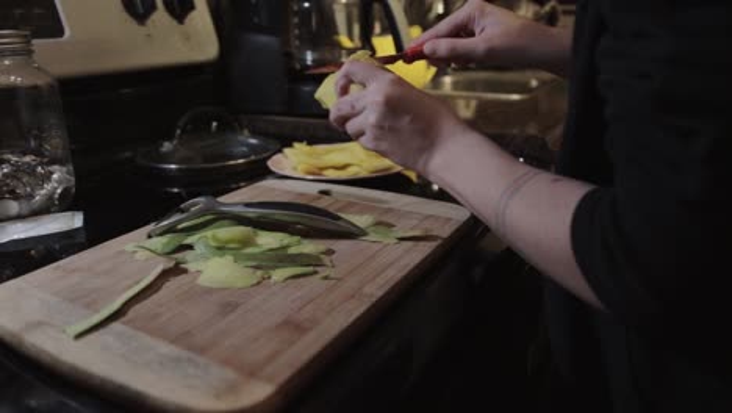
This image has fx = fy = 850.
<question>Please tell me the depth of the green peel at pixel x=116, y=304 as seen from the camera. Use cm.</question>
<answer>73.8 centimetres</answer>
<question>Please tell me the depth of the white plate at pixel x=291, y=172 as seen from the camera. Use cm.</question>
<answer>107.3 centimetres</answer>
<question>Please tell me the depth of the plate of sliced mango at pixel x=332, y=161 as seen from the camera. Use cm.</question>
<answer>109.5 centimetres</answer>
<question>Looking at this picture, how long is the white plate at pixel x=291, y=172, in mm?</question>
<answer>171 millimetres</answer>
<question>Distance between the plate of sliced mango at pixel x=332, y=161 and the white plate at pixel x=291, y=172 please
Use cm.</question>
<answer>5.7 centimetres</answer>
